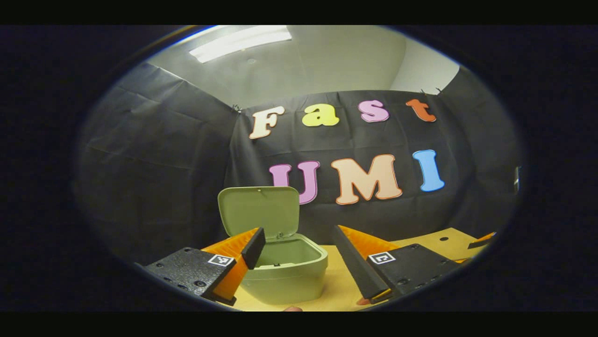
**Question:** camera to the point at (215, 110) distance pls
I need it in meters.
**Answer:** 0.867 m

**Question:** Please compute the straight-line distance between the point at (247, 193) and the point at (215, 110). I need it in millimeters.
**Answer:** 902 mm

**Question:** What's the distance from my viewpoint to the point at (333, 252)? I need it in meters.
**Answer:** 0.715 m

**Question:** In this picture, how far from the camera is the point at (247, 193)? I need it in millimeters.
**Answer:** 348 mm

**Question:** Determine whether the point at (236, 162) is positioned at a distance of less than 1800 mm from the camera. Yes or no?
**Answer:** yes

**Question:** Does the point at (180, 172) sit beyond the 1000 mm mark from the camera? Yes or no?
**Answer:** no

